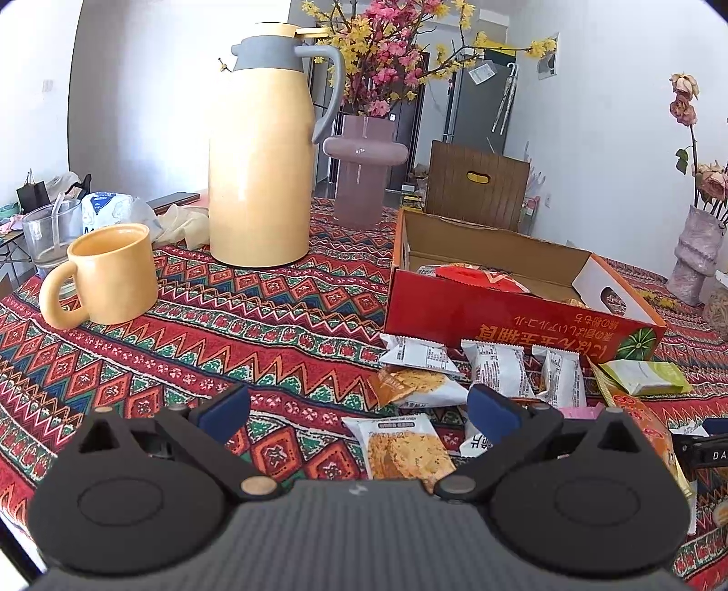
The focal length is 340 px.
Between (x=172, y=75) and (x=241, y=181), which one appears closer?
(x=241, y=181)

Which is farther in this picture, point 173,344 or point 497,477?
point 173,344

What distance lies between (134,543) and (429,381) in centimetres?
20.7

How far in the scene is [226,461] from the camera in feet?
0.218

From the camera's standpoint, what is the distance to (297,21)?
2.003m

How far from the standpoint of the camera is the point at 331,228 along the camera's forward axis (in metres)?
0.579

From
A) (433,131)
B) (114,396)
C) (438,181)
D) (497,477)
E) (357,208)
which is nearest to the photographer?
(497,477)

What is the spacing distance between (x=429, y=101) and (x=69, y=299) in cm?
483.2

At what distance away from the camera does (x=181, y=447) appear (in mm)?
69

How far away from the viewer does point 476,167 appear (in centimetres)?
119.0

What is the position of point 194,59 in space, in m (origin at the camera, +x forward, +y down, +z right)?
(2.152, -2.149, -1.449)

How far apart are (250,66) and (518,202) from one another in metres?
1.163

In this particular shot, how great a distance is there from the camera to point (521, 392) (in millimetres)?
243

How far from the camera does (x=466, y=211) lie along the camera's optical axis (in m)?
1.248

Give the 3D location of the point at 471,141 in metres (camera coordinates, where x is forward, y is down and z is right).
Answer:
(2.758, -1.494, 1.029)

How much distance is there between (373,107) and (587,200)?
4.635 feet

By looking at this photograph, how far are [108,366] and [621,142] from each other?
1735 millimetres

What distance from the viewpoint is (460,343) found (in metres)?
0.309

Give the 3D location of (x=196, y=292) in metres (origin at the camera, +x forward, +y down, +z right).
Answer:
(0.348, -0.012, -0.181)

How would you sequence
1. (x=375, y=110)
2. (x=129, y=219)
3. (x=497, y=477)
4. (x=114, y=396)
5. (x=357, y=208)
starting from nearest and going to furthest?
1. (x=497, y=477)
2. (x=114, y=396)
3. (x=129, y=219)
4. (x=375, y=110)
5. (x=357, y=208)

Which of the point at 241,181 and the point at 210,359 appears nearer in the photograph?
the point at 210,359

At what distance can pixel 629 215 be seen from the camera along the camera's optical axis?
1.011 m

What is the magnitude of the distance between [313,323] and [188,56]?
10.560 ft
